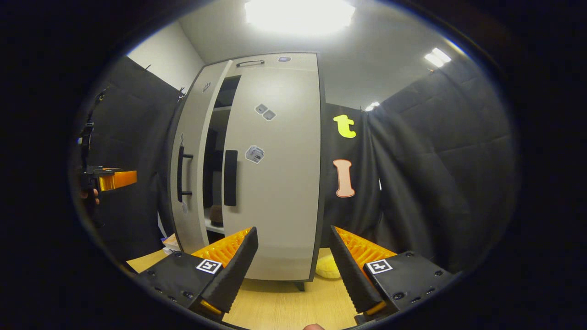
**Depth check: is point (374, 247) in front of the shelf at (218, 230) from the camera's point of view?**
yes

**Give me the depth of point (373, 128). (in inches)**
47 inches

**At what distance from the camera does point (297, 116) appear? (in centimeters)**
36 centimeters

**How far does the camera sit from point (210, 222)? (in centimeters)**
43 centimeters

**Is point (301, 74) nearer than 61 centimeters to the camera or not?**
yes

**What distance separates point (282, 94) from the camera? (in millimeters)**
356 millimeters

